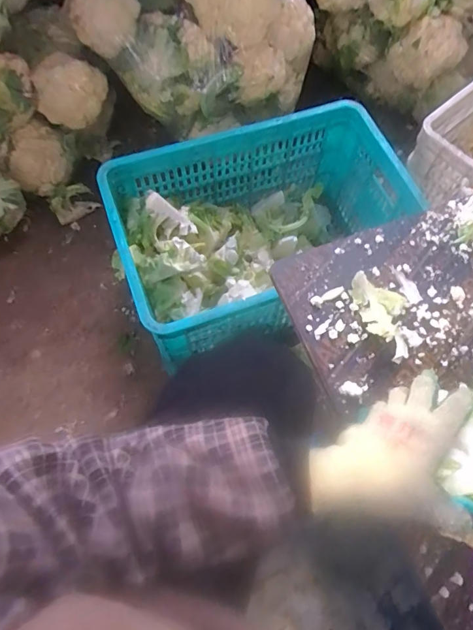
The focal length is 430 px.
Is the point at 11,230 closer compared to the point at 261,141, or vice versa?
the point at 261,141

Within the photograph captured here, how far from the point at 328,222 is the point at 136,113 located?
63.4 centimetres

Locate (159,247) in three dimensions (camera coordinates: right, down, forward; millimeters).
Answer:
(-142, -124, 791)

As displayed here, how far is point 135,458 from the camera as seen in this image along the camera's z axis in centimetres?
34.9

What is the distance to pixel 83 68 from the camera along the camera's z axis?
3.358 ft

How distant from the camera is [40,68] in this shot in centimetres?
102.5

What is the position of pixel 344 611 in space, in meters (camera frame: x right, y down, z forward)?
(0.174, 0.476, 0.693)

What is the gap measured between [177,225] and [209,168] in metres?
0.156

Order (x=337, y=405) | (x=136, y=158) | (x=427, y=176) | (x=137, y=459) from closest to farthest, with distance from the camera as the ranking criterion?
(x=137, y=459), (x=337, y=405), (x=136, y=158), (x=427, y=176)

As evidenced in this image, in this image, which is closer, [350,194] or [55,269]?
[350,194]

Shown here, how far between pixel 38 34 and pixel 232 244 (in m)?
0.777

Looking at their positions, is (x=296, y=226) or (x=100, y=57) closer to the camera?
(x=296, y=226)

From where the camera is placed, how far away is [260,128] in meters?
0.814

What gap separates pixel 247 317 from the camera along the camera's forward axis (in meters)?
0.740

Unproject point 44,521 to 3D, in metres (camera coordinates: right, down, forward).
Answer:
(-0.127, 0.137, 0.289)

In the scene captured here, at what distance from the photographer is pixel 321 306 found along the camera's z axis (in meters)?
0.557

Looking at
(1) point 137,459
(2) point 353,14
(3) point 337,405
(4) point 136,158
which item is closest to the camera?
(1) point 137,459

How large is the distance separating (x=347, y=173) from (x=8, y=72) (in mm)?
812

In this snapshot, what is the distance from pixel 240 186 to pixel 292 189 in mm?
134

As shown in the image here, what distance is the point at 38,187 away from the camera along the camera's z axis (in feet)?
3.630

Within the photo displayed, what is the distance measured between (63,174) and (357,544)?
1057 millimetres

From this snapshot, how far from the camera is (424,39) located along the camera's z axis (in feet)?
3.141

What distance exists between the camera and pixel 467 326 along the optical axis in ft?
1.805
